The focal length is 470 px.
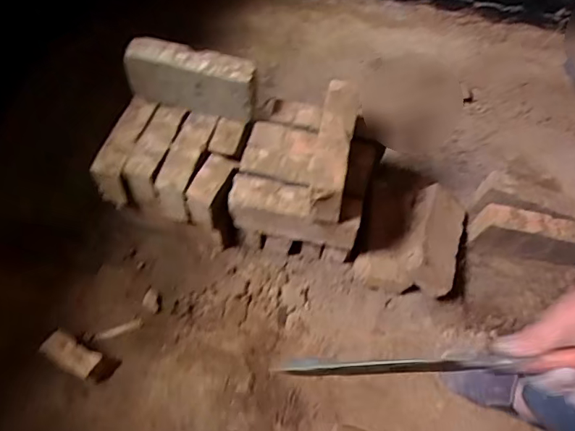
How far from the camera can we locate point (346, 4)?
5.328 feet

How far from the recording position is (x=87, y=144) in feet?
3.429

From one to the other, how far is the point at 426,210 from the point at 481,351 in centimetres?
32.0

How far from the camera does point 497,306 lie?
1.059 m

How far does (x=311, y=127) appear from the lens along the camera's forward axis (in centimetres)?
97.5

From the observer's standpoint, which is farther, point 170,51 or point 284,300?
point 284,300

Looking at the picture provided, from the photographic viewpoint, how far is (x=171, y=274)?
104.0cm

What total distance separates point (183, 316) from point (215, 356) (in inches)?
4.16

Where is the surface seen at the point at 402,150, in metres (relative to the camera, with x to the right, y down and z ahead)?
(0.336, -0.192, 1.388)

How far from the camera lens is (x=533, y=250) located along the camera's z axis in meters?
1.085

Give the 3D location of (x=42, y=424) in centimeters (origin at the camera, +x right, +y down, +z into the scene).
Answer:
(-42.3, 36.1, 81.7)

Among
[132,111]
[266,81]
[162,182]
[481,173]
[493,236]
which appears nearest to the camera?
[162,182]

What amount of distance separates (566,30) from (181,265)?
1463mm

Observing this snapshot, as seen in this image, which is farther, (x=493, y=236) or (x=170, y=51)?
(x=493, y=236)

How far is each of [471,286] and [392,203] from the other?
0.260 meters

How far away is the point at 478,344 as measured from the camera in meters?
1.001

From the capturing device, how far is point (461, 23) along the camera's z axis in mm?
1644

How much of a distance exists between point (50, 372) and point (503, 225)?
96.6 cm

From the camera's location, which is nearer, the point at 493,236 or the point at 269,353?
the point at 269,353

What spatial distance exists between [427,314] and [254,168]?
494 mm

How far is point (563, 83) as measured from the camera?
1596 millimetres

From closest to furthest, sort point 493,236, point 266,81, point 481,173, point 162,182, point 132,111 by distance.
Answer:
point 162,182
point 132,111
point 493,236
point 481,173
point 266,81

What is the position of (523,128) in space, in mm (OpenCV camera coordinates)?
(714, -265, 1436)
